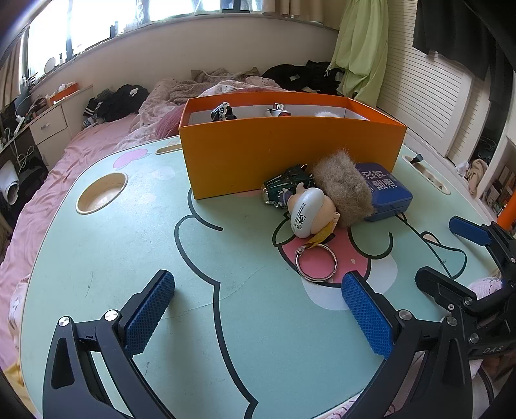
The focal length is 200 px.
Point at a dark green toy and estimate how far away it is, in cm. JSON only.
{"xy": [289, 182], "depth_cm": 15.4}
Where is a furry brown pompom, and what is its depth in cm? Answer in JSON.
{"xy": [343, 190], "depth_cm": 12.6}
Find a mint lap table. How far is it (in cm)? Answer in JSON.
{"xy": [129, 245], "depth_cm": 13.4}
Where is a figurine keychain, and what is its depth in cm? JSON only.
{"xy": [308, 213], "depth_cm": 12.3}
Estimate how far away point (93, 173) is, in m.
0.224
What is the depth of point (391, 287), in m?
0.109
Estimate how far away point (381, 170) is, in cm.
17.7
